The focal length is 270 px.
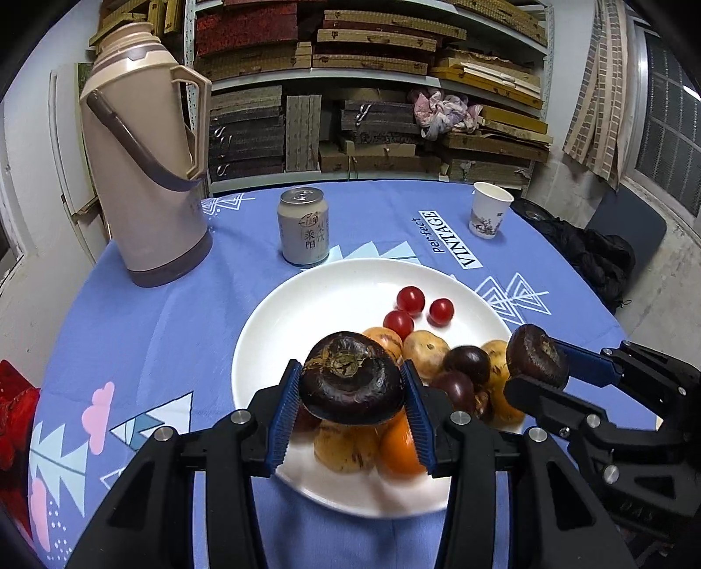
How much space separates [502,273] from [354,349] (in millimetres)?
332

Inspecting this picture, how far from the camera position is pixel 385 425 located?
16.8 cm

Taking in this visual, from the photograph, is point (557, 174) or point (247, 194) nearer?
point (247, 194)

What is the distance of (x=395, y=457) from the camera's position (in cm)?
15.0

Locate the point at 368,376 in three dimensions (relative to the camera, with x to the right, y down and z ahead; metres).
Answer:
(0.007, 0.032, 0.105)

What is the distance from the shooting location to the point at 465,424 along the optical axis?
7.2cm

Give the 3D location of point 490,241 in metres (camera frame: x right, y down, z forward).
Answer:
(0.241, -0.098, 0.418)

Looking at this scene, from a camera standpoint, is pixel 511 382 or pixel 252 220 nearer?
pixel 511 382

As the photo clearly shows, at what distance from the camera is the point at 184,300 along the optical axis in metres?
0.299

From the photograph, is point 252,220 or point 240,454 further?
point 252,220

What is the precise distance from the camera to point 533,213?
125.5 cm

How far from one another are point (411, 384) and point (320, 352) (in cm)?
4.1

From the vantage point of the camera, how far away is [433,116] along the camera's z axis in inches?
39.52

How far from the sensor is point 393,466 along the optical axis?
15.1 cm

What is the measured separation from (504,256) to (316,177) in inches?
42.55

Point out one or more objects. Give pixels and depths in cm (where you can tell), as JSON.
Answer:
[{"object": "blue tablecloth", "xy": [153, 328], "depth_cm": 26.1}, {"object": "larger dark fruit", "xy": [351, 377], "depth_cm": 10.5}, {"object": "drink can", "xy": [304, 226], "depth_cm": 30.6}, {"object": "tan thermos", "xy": [139, 153]}, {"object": "white plate", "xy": [271, 333], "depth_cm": 24.1}, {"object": "paper cup", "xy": [489, 210], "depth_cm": 38.6}]

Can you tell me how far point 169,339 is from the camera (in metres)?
0.253
